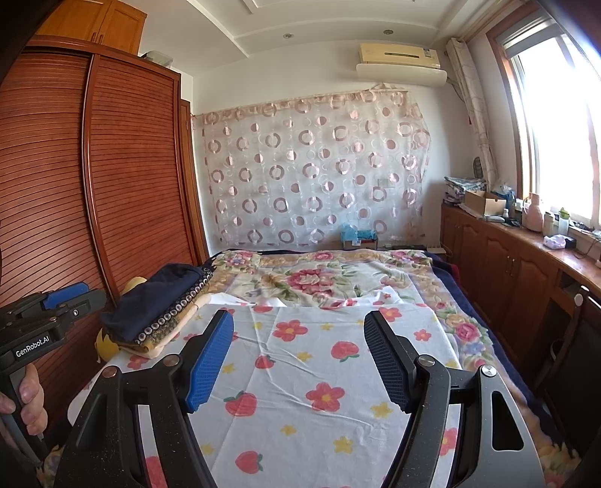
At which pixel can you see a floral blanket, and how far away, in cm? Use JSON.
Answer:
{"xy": [319, 278], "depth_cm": 128.1}

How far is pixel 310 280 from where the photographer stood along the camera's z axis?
4.157 ft

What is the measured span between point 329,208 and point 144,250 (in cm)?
159.2

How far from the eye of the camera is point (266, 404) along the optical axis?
0.995 feet

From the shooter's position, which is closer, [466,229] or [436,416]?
[436,416]

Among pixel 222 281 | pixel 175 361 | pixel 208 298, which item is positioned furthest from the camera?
pixel 222 281

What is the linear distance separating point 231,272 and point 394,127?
1806 millimetres

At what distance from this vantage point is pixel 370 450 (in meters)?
0.21

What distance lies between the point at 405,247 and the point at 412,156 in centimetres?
82.9

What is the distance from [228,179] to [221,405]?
2.17 meters

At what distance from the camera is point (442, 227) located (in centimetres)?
191.1

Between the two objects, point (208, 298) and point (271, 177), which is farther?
point (271, 177)

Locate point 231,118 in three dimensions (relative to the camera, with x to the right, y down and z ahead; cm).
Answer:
(-63.0, -132.3, 194.0)

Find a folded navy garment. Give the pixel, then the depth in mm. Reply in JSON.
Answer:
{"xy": [154, 297], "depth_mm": 436}

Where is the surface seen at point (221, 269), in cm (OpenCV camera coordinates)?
(-49.0, 7.9, 146.7)

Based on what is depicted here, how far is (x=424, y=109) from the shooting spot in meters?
1.63

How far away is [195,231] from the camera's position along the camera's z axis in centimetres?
143.4

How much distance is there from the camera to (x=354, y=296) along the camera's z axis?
107.5 cm

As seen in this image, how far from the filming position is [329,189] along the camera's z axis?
6.780 ft
